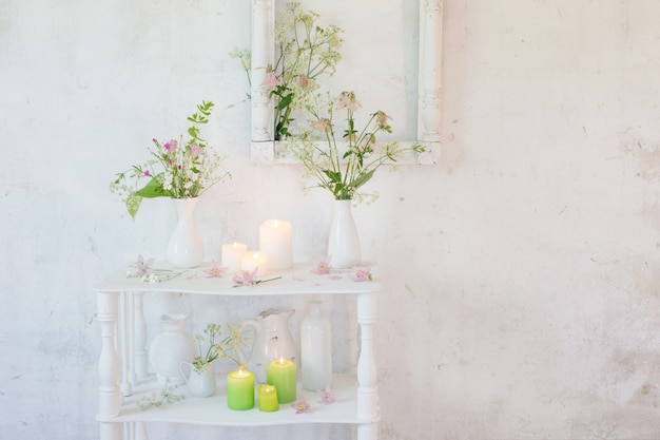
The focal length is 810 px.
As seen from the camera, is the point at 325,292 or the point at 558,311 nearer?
the point at 325,292

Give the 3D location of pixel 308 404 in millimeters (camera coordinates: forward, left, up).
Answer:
(2105, 56, -479)

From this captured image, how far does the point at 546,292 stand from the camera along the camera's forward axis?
237cm

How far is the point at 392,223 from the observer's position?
2334mm

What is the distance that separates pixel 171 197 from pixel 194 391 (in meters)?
0.52

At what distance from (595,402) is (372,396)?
2.50 ft

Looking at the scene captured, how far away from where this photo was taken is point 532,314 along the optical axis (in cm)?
237

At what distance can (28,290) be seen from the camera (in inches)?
92.4

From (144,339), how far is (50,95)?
0.74 meters

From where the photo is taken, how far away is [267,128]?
224 cm

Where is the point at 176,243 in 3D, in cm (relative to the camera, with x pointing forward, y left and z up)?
(216, 41, -6)

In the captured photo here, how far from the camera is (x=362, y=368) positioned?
6.68 feet

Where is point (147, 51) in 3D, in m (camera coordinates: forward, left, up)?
(2.28, 0.51, 0.47)

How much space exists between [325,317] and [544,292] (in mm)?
660

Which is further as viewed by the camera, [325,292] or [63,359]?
[63,359]

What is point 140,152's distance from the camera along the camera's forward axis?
231cm

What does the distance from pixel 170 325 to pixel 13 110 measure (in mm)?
764

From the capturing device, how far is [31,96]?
7.53 ft

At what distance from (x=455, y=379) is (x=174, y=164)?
1.02 m

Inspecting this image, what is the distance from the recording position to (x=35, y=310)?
7.72ft
